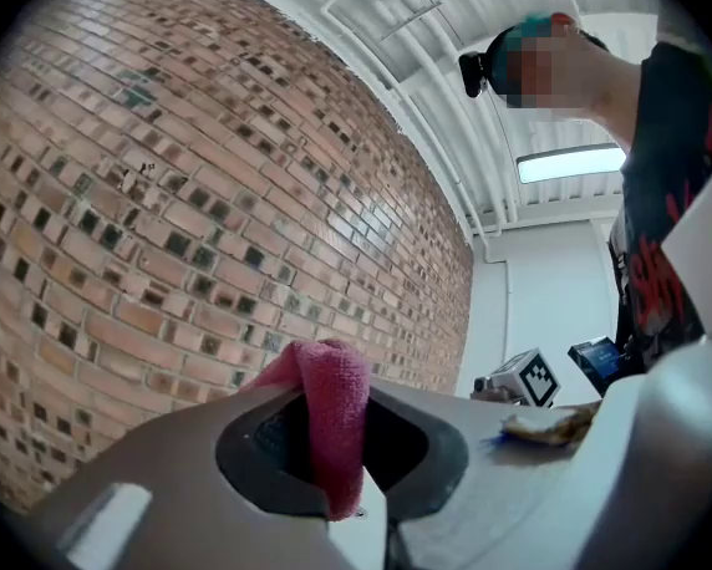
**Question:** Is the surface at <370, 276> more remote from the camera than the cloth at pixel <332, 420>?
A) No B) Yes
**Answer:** B) Yes

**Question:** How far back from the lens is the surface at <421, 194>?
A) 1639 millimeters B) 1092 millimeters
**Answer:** B) 1092 millimeters

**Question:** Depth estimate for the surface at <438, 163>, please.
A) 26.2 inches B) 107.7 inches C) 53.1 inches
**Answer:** C) 53.1 inches

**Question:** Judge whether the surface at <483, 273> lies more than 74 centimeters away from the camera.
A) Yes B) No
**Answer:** A) Yes

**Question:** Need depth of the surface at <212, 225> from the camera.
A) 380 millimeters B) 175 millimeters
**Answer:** A) 380 millimeters

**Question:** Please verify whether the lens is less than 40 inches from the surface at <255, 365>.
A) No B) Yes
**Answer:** B) Yes

